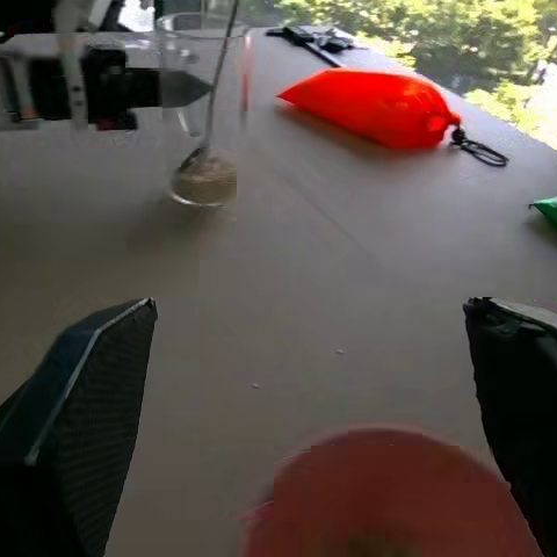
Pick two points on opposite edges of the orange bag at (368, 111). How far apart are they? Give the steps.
True span ≈ 7.4 cm
Opposite edges: (359, 133), (385, 74)
Span in the image = √((385 − 359)² + (133 − 74)²) = 64 px
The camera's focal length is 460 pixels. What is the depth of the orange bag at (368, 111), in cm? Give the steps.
Distance = focal length × true span ÷ span in the image = 460 × 7.4 ÷ 64 = 53.2 cm
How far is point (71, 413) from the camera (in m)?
0.06
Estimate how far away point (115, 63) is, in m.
0.34
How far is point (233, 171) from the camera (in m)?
0.39
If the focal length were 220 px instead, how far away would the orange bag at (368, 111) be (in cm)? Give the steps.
Distance = focal length × true span ÷ span in the image = 220 × 7.4 ÷ 64 = 25.4 cm
